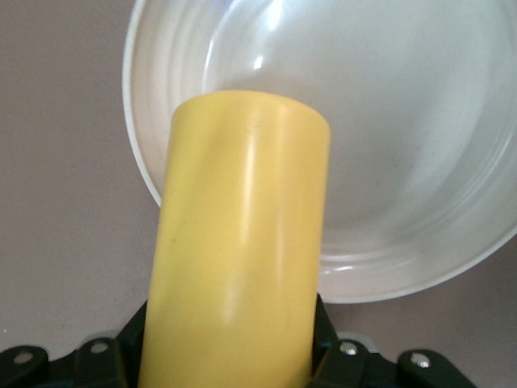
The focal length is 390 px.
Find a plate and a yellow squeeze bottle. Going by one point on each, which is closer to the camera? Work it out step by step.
Plate: at (431, 40), depth ≈ 17.6 cm
Yellow squeeze bottle: at (231, 317), depth ≈ 10.5 cm
Depths: 10.5 < 17.6
Closer: yellow squeeze bottle
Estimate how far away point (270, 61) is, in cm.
18.2
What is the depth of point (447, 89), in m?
0.183
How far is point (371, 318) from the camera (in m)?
0.238
